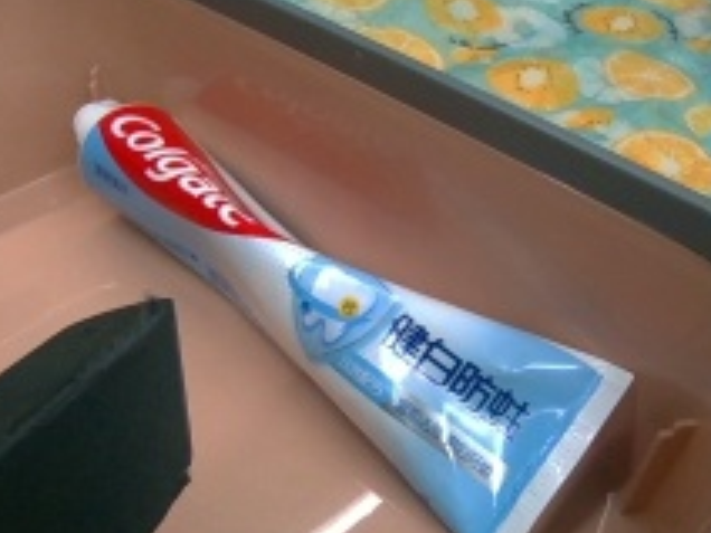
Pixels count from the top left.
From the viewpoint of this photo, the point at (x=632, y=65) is 14.5 inches away.
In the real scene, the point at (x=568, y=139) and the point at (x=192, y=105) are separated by 5.7 inches, point to point.
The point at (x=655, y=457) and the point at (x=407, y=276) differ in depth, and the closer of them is the point at (x=655, y=457).
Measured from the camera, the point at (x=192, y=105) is 10.3 inches away.
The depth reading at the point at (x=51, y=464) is 2.6 inches.
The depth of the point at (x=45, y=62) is 10.7 inches.
